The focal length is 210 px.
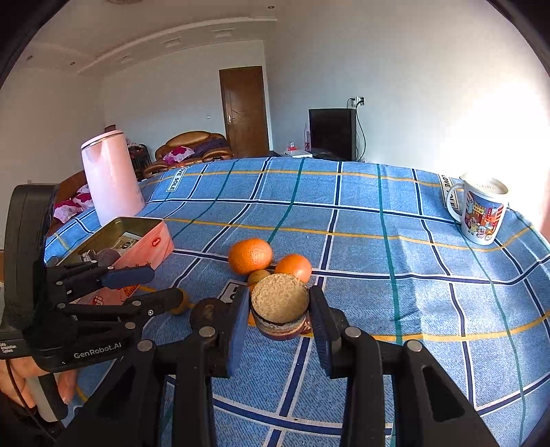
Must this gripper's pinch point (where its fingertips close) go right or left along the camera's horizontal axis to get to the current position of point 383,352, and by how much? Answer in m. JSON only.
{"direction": "right", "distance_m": 0.039}

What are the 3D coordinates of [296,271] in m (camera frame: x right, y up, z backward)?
(0.018, -0.032, -0.196)

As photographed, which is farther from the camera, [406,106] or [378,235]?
[406,106]

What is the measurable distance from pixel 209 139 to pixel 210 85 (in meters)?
1.278

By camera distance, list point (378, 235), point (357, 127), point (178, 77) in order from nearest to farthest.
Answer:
point (378, 235)
point (357, 127)
point (178, 77)

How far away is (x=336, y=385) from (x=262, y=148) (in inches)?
184.40

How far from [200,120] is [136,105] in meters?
1.488

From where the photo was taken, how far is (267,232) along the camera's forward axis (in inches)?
11.96

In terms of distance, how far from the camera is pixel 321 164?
398 millimetres

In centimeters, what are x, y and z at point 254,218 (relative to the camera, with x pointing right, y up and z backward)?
(-3.7, 2.9, -34.2)

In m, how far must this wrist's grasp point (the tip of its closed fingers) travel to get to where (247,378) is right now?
0.074

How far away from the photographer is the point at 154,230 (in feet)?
0.812

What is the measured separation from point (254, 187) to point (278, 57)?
144.66 inches

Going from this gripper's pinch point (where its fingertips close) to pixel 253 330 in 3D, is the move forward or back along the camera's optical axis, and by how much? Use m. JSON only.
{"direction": "forward", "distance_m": 0.041}

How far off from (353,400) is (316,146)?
2189 millimetres

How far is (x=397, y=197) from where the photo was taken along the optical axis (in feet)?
1.082

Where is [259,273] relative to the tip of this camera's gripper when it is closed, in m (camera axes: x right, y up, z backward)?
(-0.019, 0.001, -0.072)

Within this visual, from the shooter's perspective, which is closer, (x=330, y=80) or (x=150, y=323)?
(x=150, y=323)

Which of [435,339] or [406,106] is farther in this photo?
[406,106]

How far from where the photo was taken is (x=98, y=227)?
392 mm

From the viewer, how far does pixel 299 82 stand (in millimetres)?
2262

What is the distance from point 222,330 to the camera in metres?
0.079

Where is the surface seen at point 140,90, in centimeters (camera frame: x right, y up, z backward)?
(-274.6, 293.6, -279.2)

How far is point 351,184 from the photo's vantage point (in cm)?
36.2

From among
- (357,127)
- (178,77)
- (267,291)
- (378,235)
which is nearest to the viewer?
(267,291)

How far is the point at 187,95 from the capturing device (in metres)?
3.217

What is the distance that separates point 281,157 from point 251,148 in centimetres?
422.7
